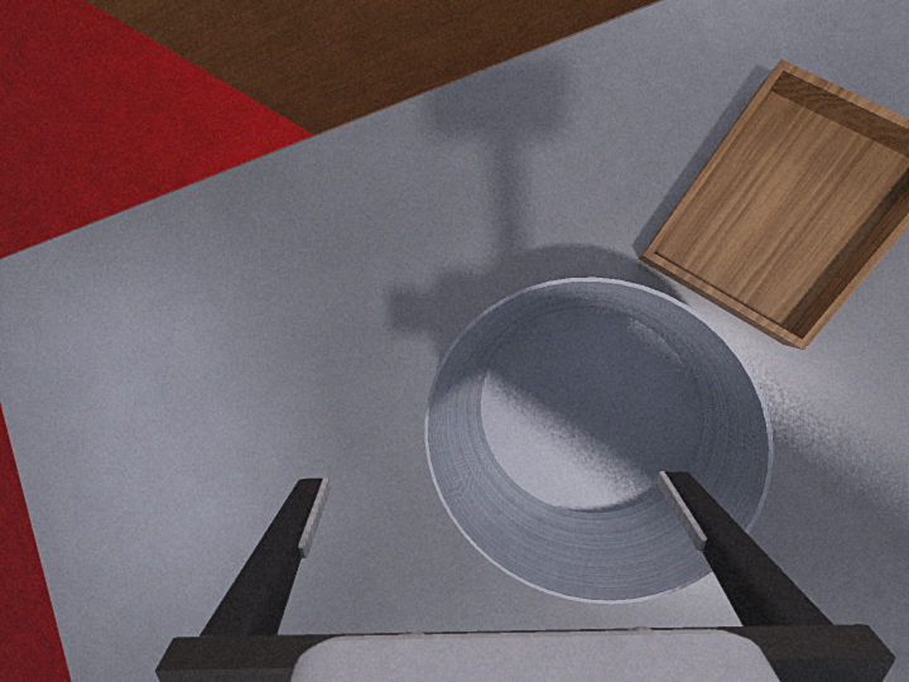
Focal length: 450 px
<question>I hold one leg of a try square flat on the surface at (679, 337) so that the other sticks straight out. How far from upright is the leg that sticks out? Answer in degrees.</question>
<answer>72 degrees</answer>
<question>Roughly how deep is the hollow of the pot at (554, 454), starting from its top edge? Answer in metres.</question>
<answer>0.05 m</answer>
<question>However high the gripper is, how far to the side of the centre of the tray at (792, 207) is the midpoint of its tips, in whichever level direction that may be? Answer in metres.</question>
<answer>0.13 m</answer>
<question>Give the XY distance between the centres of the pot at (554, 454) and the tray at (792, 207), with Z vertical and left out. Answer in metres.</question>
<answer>0.12 m</answer>
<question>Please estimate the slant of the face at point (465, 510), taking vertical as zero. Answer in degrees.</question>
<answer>6 degrees</answer>
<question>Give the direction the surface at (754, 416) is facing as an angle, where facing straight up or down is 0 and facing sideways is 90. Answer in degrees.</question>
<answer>84 degrees</answer>
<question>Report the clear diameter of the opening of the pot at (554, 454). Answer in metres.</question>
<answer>0.13 m</answer>
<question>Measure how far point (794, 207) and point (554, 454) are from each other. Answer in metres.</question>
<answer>0.16 m</answer>
